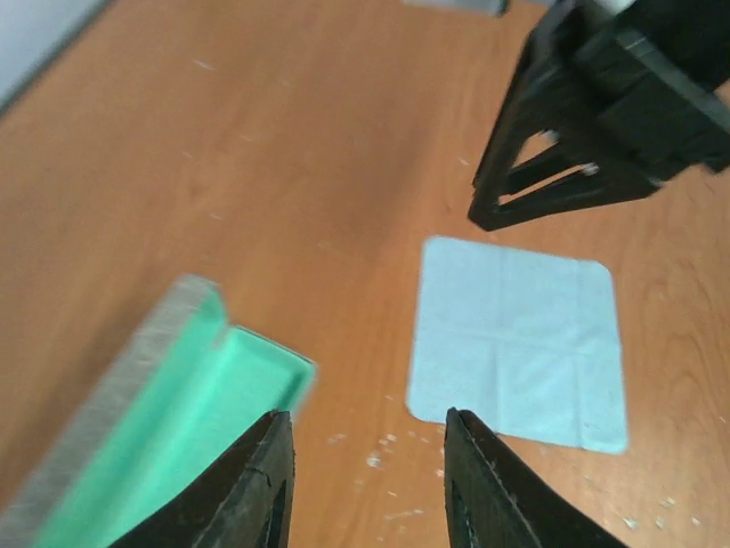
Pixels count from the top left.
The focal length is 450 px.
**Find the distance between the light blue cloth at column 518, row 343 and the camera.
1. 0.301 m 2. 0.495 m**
1

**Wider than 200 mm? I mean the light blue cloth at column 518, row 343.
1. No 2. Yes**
1

